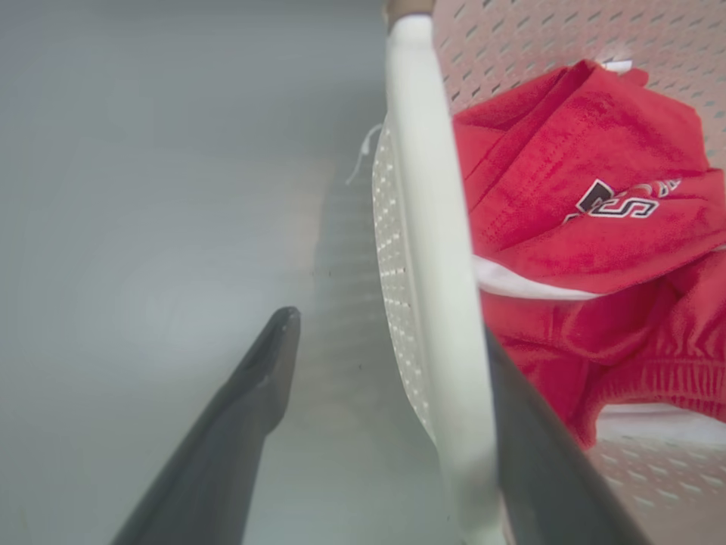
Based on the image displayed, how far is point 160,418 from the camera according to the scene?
20.9 cm

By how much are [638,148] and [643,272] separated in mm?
64

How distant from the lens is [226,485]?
0.06 metres

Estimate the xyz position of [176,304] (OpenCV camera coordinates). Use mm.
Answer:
(-104, 18, 213)

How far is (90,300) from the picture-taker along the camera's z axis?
0.21 meters

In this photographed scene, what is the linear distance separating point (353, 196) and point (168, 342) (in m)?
0.14

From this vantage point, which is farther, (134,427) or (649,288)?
(134,427)

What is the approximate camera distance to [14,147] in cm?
20.6

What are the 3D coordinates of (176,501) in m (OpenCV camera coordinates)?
(-0.028, 0.035, 0.055)

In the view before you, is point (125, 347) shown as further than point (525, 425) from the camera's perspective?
Yes

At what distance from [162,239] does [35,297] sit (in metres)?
0.07

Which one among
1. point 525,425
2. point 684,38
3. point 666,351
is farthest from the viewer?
point 684,38

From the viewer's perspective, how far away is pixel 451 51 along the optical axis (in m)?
0.16

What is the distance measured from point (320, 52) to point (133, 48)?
105 millimetres

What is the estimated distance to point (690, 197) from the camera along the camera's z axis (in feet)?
0.55

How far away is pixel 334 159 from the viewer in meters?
0.23

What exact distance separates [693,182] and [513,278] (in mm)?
104

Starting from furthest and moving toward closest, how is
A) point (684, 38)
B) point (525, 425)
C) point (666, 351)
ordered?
point (684, 38)
point (666, 351)
point (525, 425)

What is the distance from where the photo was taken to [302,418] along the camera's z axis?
219 millimetres

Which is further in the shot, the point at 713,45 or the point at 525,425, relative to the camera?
the point at 713,45

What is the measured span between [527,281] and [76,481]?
0.26m

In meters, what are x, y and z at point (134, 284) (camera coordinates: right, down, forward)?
(-0.126, 0.007, 0.211)

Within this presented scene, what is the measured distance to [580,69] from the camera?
0.18 meters
